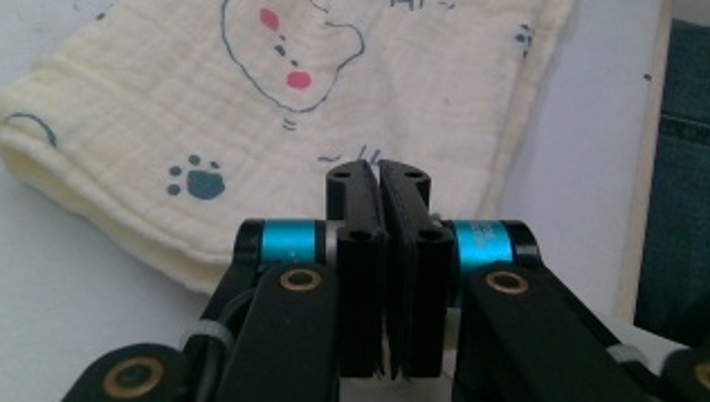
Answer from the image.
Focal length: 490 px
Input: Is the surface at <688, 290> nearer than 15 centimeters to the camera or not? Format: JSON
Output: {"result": false}
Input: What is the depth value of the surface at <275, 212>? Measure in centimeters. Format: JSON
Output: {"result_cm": 12.8}
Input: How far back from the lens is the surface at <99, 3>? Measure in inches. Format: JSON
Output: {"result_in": 7.2}
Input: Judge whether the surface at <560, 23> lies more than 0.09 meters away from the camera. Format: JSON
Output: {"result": true}
